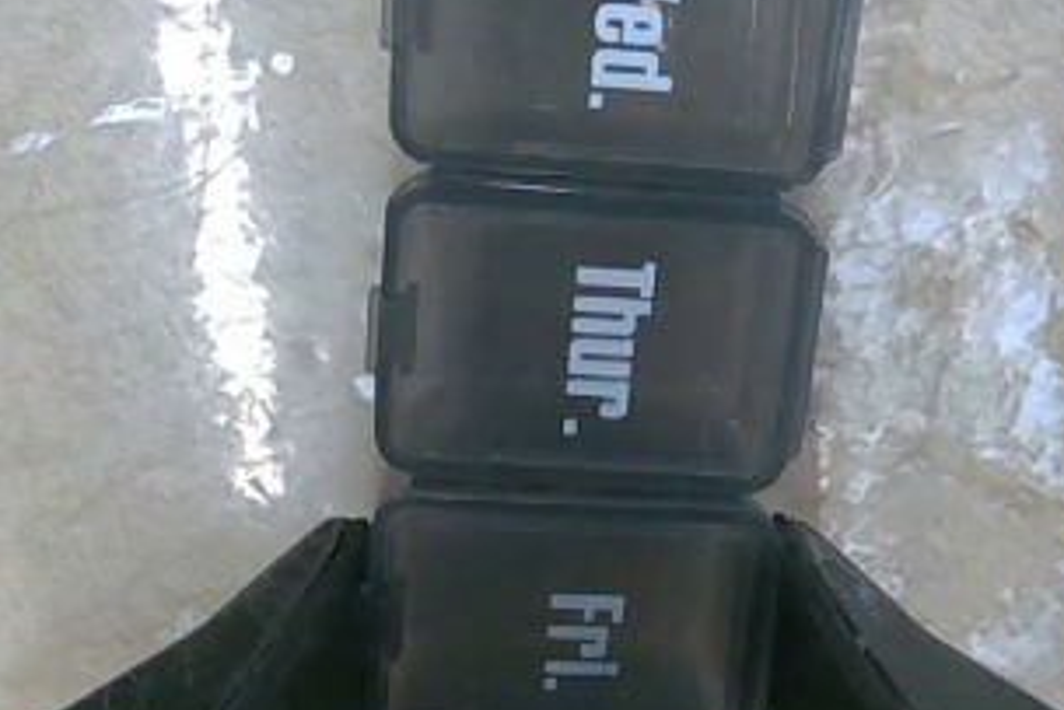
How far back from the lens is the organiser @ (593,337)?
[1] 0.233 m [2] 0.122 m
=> [2] 0.122 m
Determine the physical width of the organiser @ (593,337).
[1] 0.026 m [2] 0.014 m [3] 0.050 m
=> [1] 0.026 m
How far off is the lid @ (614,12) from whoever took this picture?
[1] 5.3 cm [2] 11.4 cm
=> [2] 11.4 cm
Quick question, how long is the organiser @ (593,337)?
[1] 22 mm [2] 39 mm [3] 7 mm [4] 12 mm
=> [2] 39 mm
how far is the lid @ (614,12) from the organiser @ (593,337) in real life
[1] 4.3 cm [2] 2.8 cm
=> [2] 2.8 cm
